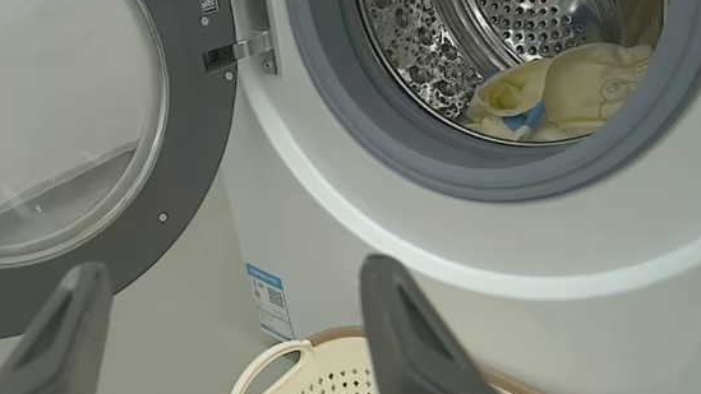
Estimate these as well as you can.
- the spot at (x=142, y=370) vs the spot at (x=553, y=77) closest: the spot at (x=553, y=77)
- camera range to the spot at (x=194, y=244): 111.1 cm
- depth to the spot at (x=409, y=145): 55.4 cm
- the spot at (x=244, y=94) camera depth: 62.5 cm
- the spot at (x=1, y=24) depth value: 41.7 cm
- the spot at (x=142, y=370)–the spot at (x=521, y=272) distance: 54.6 cm
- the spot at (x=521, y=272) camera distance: 53.4 cm
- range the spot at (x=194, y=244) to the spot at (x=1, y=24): 72.6 cm
